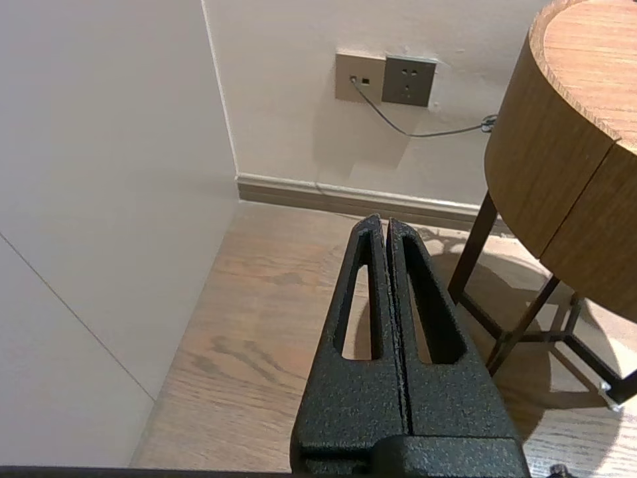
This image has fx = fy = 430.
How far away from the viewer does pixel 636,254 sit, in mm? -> Roughly 336 mm.
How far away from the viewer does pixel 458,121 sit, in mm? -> Roughly 775 mm.
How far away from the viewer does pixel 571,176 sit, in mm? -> Roughly 352 mm.
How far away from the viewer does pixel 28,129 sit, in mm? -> Roughly 425 mm.
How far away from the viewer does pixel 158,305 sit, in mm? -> Roughly 707 mm.
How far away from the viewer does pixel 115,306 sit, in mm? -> Roughly 594 mm.
